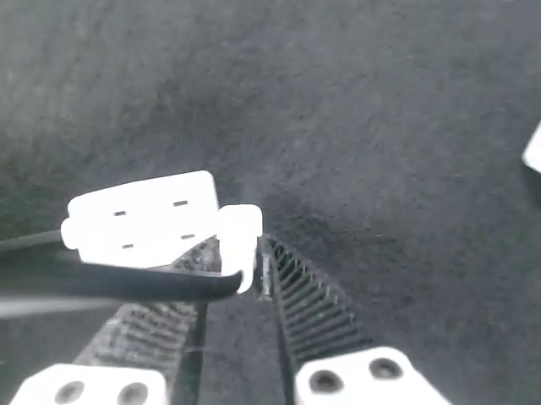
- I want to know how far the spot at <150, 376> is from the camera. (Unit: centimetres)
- 7.3 cm
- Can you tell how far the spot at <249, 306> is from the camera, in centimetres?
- 15.5 cm
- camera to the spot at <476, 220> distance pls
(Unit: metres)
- 0.149 m
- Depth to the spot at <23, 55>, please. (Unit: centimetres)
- 14.6 cm
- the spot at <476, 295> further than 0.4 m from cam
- no
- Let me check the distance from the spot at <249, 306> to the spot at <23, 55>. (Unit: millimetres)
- 131 mm
